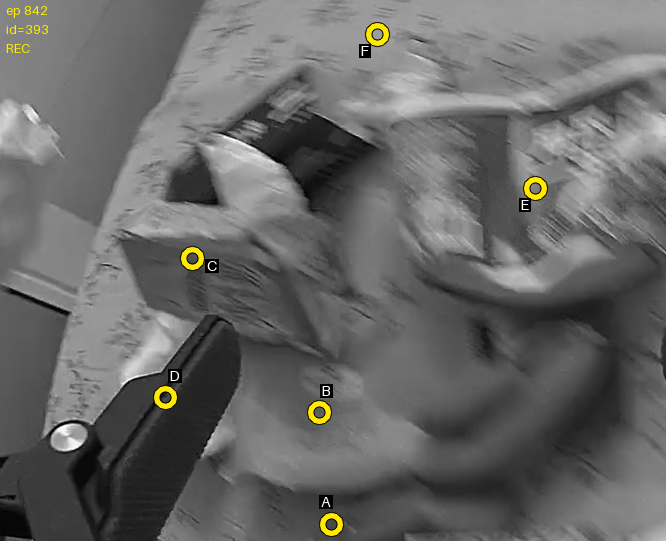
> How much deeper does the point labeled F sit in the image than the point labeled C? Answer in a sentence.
The extra depth of the point labeled F over the point labeled C is 2.5 inches.
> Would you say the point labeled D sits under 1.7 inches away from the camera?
no
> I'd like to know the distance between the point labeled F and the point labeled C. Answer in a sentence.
The estimated distance from the point labeled C to the point labeled F is 6.8 inches.
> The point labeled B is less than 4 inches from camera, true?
no
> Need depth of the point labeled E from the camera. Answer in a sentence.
The scene depth at the point labeled E is 7.8 inches.
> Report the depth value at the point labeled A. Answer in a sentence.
From the lens, the point labeled A is about 8.7 inches away.
